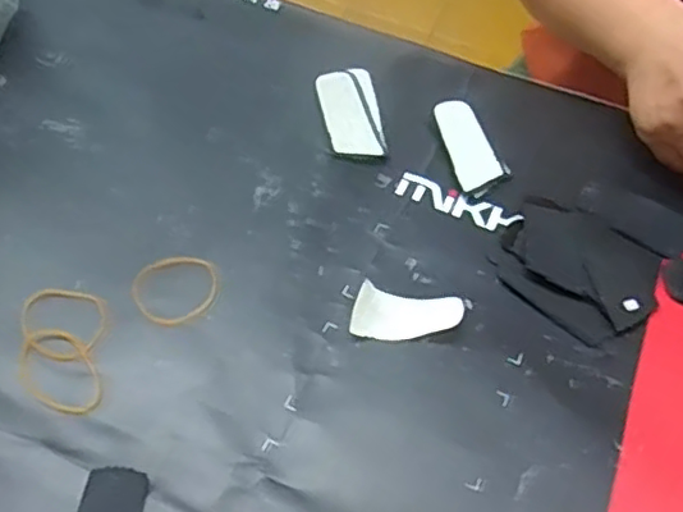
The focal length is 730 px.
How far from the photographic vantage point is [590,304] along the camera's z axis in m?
0.40

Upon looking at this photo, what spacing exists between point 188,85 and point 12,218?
140 millimetres

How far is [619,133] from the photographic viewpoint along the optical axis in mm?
476

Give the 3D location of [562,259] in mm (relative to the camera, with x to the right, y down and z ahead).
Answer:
(123, 2, 408)

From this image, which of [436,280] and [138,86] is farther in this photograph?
[138,86]

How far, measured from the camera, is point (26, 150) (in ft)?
1.42

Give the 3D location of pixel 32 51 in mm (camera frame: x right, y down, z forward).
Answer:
(-201, -133, 476)

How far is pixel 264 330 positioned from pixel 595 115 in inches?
10.45

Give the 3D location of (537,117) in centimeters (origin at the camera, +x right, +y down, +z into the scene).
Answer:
(12.7, -9.0, 47.4)

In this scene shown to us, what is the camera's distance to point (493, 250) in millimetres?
420

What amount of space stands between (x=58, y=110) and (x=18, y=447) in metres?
0.21

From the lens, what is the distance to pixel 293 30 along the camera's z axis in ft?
1.65

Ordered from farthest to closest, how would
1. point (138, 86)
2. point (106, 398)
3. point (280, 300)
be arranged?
point (138, 86)
point (280, 300)
point (106, 398)

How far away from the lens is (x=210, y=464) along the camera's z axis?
341 mm

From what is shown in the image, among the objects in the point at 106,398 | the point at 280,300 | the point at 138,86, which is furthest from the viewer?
the point at 138,86

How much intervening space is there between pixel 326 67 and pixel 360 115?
0.05 m

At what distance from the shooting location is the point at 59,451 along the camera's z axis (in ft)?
1.12

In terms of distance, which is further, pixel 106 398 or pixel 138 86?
pixel 138 86

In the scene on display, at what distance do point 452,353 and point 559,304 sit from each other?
70 mm

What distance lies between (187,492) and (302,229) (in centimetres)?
15.4

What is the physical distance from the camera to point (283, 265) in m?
0.40

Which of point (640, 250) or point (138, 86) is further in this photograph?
point (138, 86)

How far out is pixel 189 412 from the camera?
1.151ft
